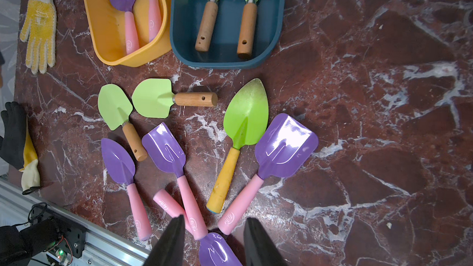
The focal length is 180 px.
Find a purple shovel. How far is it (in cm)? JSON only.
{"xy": [287, 143], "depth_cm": 27.7}
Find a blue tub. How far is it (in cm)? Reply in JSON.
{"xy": [187, 7], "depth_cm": 31.8}
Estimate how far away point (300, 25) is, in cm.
28.5
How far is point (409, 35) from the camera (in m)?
0.241
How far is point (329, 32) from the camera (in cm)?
27.2
